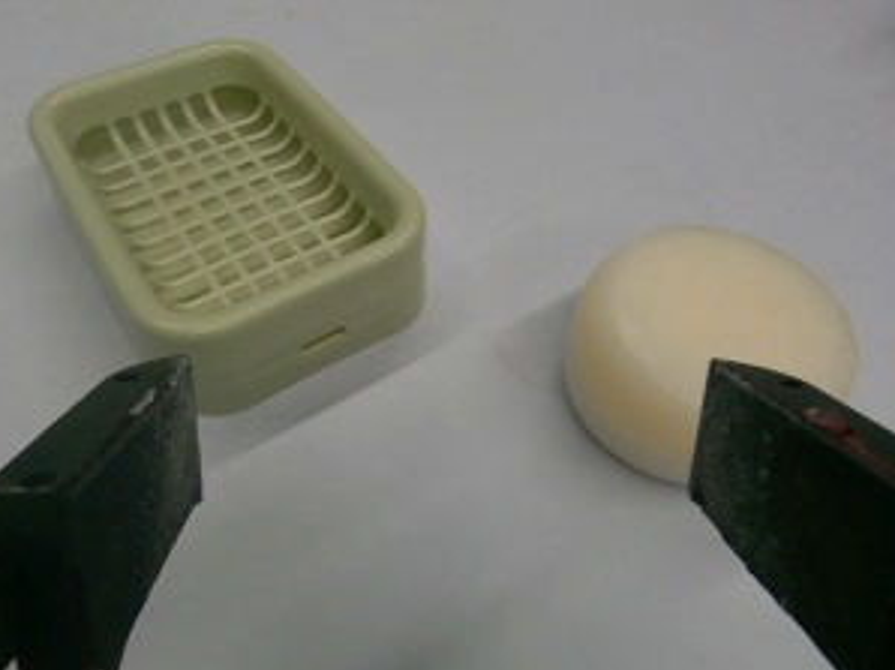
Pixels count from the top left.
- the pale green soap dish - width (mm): 85
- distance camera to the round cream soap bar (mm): 158
